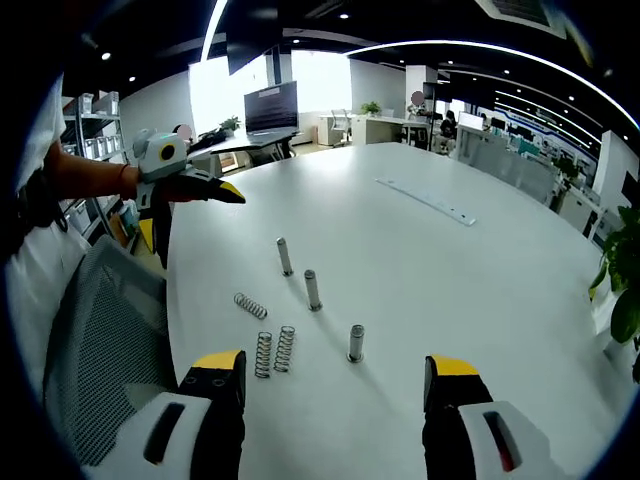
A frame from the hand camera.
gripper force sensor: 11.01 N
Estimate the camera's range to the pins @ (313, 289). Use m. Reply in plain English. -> Relative to the camera, the pins @ (313, 289) sits at a depth of 0.23 m.
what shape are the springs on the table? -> Coiled, like a helix
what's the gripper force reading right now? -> 11.01 N
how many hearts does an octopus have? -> An octopus has three hearts.
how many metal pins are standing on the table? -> Three
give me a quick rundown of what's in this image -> A white table in an office with some metal pins and coil springs on it, gripper jaws in the foreground, and a person at the left holding another gripper device.
